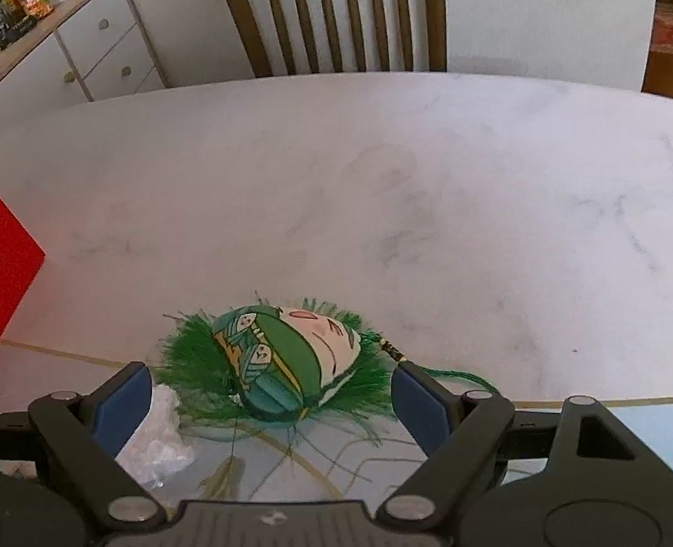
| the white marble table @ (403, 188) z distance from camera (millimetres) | 309 |
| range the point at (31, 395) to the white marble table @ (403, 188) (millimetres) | 280 |
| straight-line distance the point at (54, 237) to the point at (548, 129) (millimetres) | 402 |
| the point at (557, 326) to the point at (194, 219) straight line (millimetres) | 245 |
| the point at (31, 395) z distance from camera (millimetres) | 249 |
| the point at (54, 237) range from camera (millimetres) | 338 |
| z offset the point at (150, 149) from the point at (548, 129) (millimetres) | 62 |
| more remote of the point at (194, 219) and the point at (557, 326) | point at (194, 219) |
